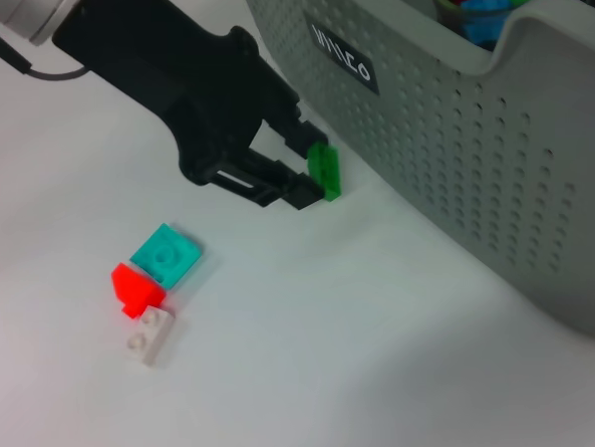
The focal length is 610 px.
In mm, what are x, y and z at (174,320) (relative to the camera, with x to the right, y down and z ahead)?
(-73, 58, 361)

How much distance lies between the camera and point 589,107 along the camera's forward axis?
6.77 inches

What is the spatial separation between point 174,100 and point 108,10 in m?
0.05

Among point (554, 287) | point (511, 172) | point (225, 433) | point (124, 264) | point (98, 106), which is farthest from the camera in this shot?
point (98, 106)

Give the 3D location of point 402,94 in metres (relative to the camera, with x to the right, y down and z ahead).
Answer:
(0.045, -0.055, 0.263)

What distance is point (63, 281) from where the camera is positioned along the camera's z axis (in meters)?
0.40

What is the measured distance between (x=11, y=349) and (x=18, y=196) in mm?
121

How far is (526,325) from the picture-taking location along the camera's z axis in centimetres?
30.5

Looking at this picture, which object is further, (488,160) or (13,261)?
(13,261)

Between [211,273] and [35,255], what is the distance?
0.435ft

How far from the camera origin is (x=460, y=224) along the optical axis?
0.30 meters

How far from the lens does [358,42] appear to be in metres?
0.27

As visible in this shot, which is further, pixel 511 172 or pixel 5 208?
pixel 5 208

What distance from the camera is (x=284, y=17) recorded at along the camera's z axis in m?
0.34

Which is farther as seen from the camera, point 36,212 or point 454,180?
point 36,212

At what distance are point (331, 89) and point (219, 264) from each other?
125 mm

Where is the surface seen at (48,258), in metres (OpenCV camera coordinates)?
(-0.167, 0.024, 0.412)

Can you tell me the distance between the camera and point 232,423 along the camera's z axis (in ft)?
1.05

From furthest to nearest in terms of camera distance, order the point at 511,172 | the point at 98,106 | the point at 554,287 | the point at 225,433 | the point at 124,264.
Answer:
the point at 98,106 > the point at 124,264 > the point at 225,433 > the point at 554,287 > the point at 511,172

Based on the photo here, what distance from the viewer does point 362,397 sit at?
0.31 meters

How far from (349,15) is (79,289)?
24.7cm

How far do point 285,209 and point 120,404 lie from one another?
5.83 inches

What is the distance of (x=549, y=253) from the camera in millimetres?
250
